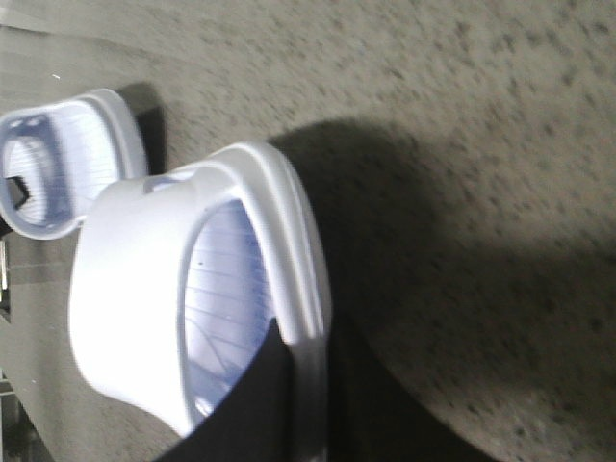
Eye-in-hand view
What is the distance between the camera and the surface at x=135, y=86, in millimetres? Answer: That's 331 millimetres.
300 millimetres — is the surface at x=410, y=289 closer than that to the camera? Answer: yep
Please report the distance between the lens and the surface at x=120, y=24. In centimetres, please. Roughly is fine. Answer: Depth: 35 centimetres.
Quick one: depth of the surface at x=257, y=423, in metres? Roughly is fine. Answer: Depth: 0.07 metres.
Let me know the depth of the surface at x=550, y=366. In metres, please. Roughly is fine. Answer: Approximately 0.11 metres.
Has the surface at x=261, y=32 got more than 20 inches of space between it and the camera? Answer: nope
